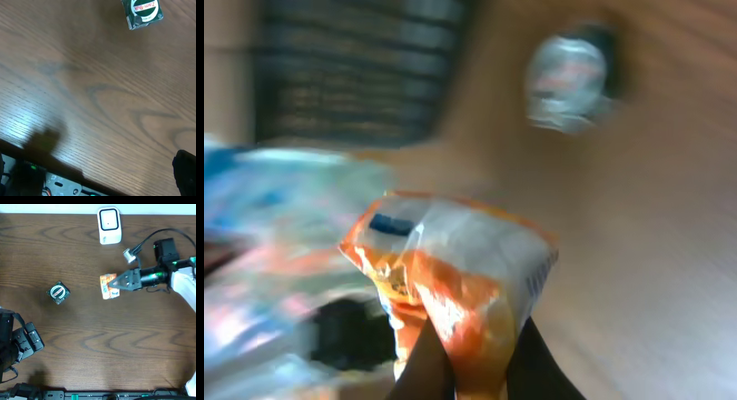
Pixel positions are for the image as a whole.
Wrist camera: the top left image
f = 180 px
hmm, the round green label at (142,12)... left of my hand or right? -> Right.
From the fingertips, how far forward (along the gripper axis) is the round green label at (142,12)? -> Approx. 11.3 in.
